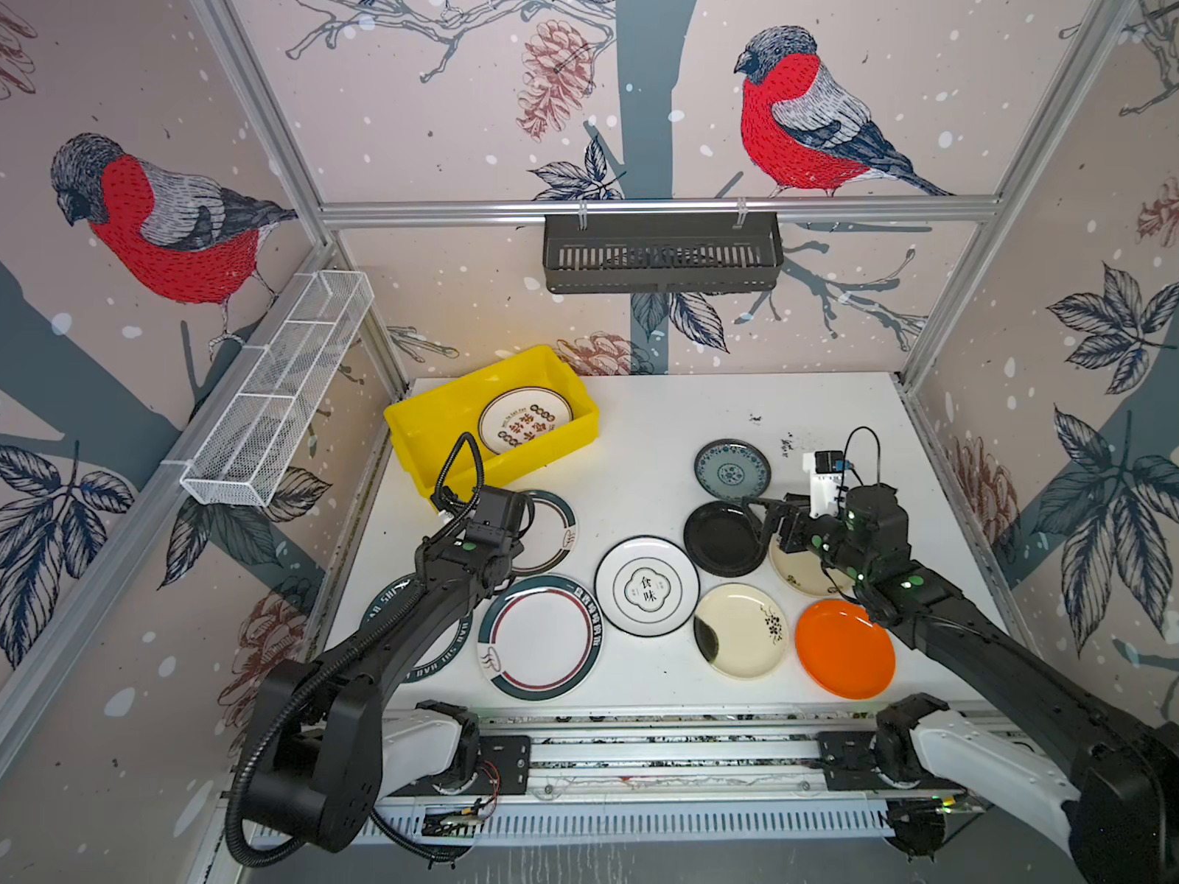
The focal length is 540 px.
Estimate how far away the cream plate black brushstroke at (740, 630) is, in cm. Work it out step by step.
Edges: (699, 651), (782, 609)
Actual size ≈ 15.7 cm
Apparent size = √((782 − 699)² + (651 − 609)²) = 93 px
Distance = focal length × actual size / apparent size = 540 × 15.7 / 93 = 91.2 cm
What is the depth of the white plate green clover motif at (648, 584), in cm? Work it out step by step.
Edges: (648, 533), (648, 636)
Actual size ≈ 17.6 cm
Apparent size = 636 − 533 = 103 px
Distance = focal length × actual size / apparent size = 540 × 17.6 / 103 = 92.3 cm
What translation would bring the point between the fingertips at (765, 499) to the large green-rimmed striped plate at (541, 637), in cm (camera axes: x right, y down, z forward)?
-34.9, 22.6, 3.2
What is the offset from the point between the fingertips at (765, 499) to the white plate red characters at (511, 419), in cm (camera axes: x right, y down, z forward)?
-46.3, -12.7, 33.7
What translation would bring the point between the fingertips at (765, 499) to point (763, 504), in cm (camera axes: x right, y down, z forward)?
-2.3, -0.3, -8.0
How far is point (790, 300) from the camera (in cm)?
114.9
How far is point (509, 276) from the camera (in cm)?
109.8
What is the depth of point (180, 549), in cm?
68.3
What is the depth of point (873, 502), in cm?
63.3
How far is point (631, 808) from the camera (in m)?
0.718
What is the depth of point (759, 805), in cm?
71.8
